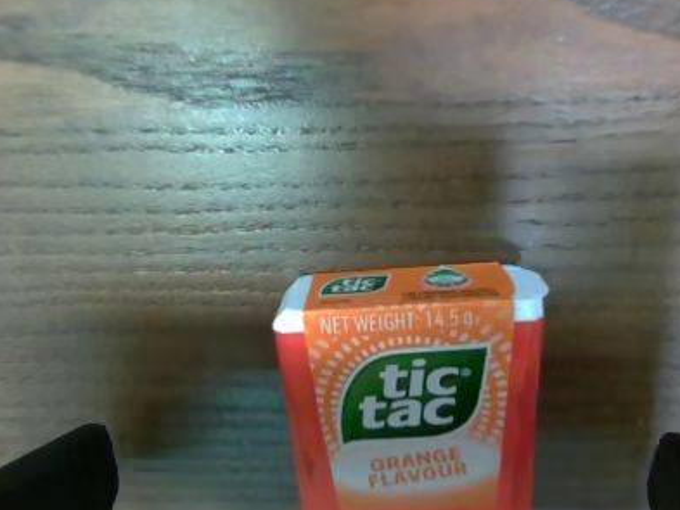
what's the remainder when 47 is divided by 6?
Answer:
The remainder is 5.
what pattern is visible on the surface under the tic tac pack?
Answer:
dark streaky wood grain
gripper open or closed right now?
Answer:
The gripper is open, with its fingers well apart.
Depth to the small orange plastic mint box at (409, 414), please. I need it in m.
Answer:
0.08 meters
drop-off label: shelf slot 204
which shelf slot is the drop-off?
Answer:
slot 204
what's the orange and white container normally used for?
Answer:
holding small mints
